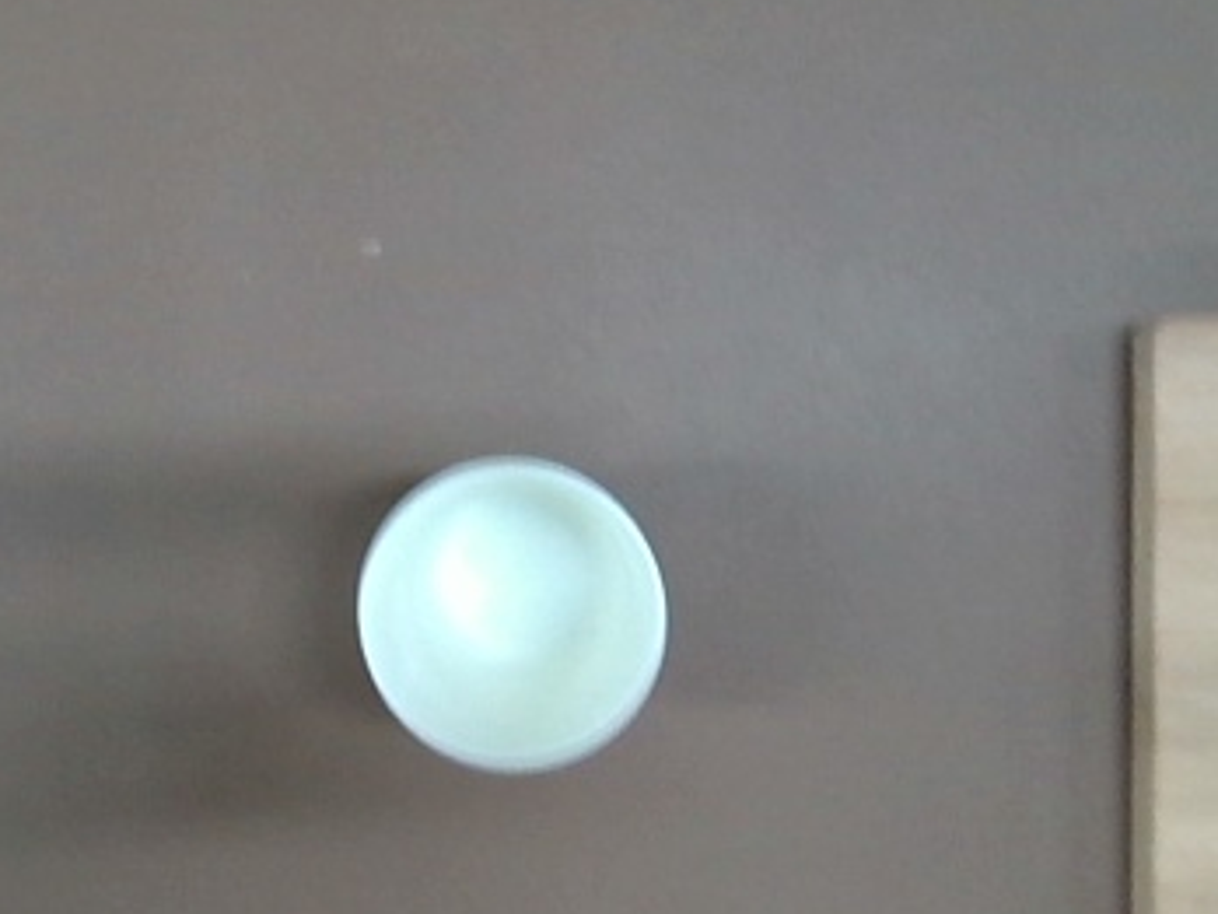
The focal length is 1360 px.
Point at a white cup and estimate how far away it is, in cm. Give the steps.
Pixel: (551, 663)
Edge pixels: (512, 457), (512, 772)
Size in pixels = 772 - 457 = 315 px
True size ≈ 7.9 cm
Depth = focal length · true size / size in pixels = 1360 · 7.9 / 315 = 34.1 cm
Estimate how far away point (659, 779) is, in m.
0.42
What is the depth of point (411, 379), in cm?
41.2
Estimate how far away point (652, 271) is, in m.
0.41
